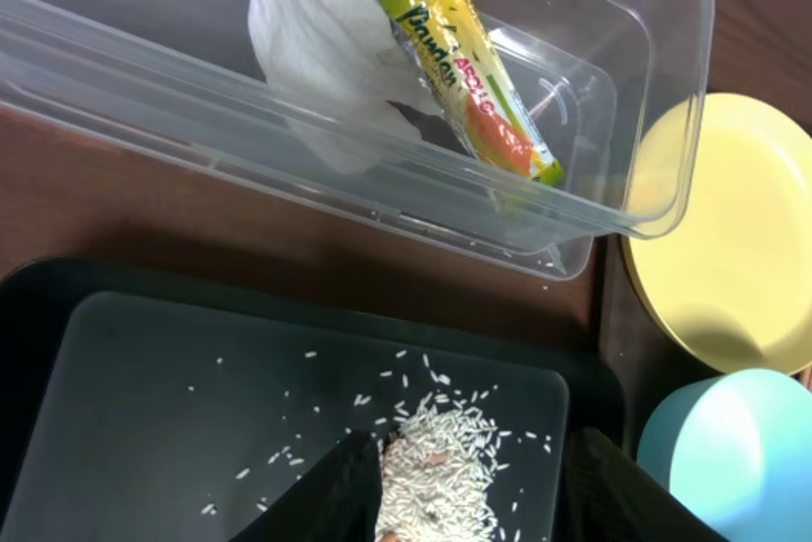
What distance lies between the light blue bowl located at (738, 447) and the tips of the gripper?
28.2 cm
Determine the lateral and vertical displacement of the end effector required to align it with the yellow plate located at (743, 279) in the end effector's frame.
Right: 18.4 cm, down: 7.5 cm
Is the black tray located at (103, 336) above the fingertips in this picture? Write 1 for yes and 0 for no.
1
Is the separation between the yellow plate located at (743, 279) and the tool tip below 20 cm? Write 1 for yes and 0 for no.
0
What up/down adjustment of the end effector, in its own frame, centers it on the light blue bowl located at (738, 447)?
Down: 15.8 cm
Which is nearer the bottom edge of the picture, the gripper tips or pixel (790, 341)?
The gripper tips
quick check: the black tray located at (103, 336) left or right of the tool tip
Left
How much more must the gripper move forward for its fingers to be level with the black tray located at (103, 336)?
11.5 cm
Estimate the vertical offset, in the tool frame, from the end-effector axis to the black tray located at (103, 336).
Down: 4.8 cm
